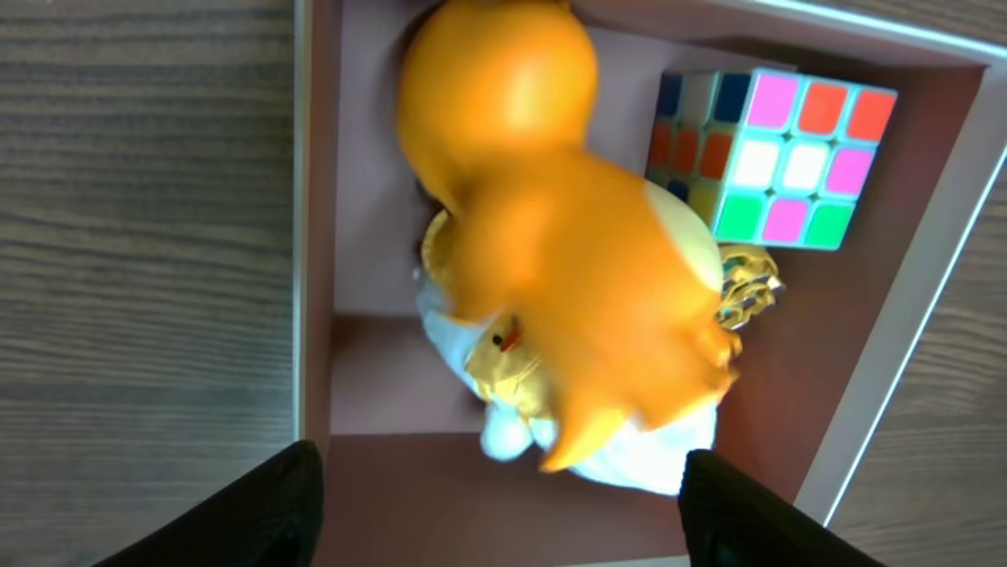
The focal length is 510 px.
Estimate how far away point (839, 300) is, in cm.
19.0
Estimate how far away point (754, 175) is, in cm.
16.9
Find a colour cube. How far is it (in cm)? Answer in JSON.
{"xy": [767, 134], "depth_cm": 16.4}
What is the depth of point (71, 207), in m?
0.181
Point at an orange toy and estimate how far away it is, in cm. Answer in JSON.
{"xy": [586, 257], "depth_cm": 14.5}
